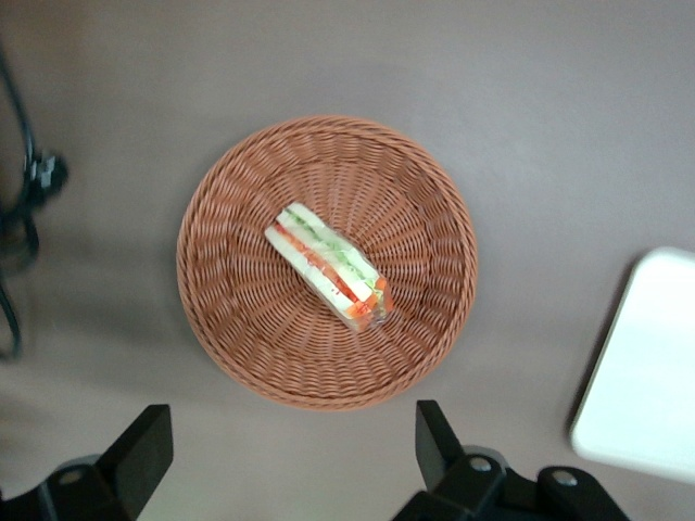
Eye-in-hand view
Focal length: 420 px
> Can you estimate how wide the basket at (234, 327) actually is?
0.291 meters
